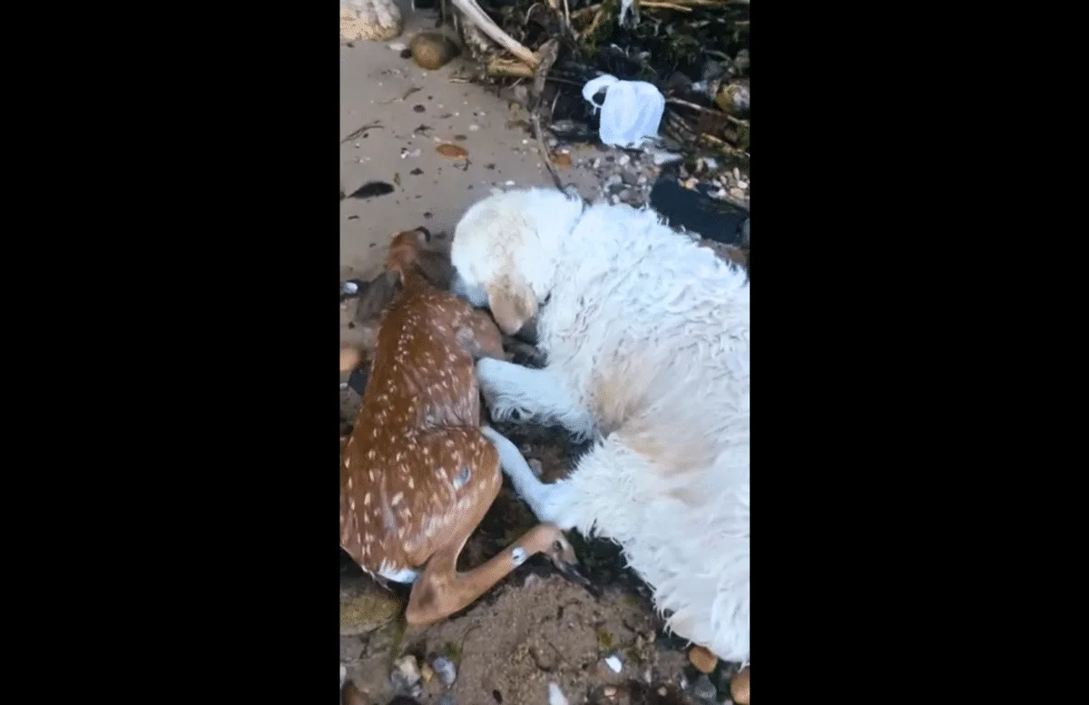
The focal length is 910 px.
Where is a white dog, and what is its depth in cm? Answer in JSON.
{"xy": [627, 392], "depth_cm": 163.3}
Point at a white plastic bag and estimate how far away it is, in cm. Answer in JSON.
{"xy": [626, 110], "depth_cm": 172.8}
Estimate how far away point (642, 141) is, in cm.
172.7
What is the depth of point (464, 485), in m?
1.406
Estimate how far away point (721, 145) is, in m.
1.700
